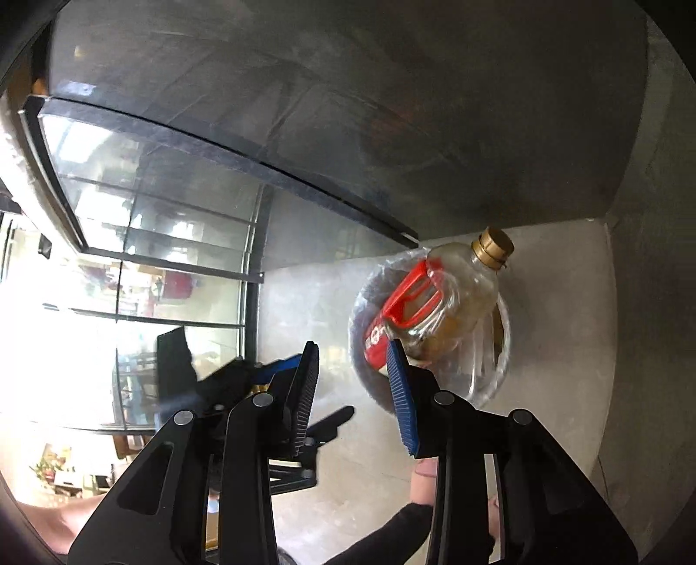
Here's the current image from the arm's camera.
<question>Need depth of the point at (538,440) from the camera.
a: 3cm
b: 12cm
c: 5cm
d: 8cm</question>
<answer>c</answer>
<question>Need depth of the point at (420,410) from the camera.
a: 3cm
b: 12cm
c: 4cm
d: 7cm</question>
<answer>d</answer>
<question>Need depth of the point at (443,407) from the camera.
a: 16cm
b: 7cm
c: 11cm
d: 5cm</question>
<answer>b</answer>
